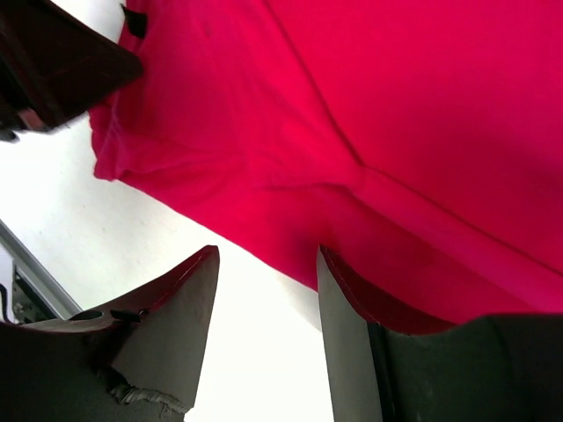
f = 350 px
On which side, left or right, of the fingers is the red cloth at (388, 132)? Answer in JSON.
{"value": "right"}

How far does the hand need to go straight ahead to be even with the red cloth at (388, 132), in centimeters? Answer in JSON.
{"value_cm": 6.2}

